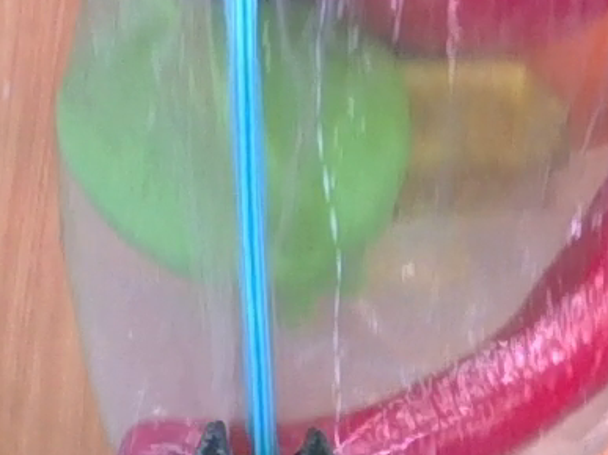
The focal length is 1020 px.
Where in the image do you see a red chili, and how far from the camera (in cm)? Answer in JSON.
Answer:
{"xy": [545, 358], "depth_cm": 17.4}

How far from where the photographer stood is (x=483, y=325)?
0.177 m

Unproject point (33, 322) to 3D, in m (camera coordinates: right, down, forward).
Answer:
(-0.090, 0.032, 0.336)

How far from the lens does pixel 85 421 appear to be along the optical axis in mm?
326

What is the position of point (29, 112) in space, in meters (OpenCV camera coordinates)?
(-0.094, -0.039, 0.352)

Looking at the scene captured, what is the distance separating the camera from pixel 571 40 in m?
0.200

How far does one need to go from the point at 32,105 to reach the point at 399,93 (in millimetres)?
194

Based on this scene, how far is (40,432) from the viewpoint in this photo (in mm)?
327

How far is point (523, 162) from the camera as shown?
7.66 inches

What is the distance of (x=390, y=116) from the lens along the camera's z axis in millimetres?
193

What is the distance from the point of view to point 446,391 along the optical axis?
169 millimetres

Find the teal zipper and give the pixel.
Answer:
[245,110]

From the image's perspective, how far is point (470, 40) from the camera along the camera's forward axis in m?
0.198
